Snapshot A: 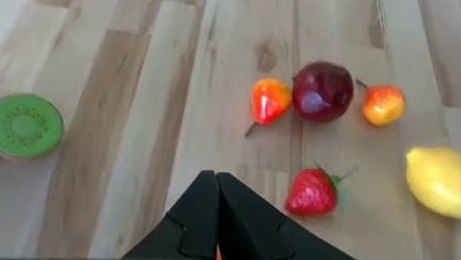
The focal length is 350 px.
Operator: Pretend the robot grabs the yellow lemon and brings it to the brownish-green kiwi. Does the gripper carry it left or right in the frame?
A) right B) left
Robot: B)
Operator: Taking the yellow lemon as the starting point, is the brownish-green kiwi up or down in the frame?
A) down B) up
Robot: B)
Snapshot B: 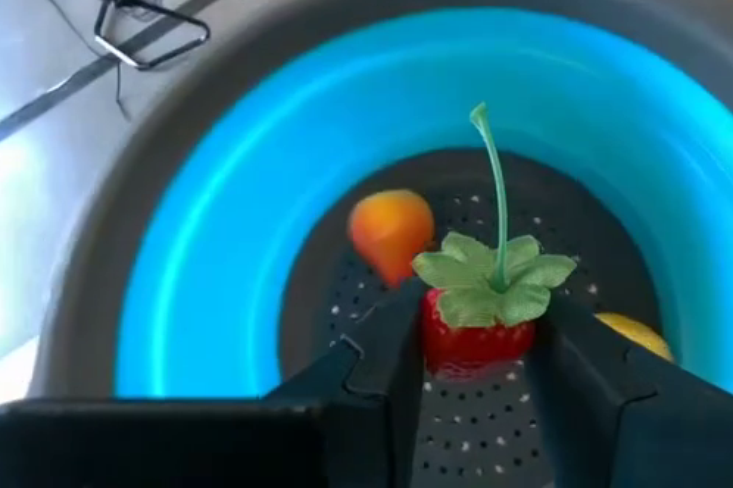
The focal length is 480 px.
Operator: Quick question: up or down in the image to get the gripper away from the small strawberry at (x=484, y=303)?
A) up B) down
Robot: B)
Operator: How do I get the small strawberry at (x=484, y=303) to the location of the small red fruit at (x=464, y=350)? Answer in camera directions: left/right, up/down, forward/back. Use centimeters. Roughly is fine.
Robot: 0 cm to the left, 1 cm down and 0 cm forward
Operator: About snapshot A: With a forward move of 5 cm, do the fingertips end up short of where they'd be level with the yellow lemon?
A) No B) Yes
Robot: B)
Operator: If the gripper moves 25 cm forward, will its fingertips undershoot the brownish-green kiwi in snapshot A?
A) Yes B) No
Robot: B)
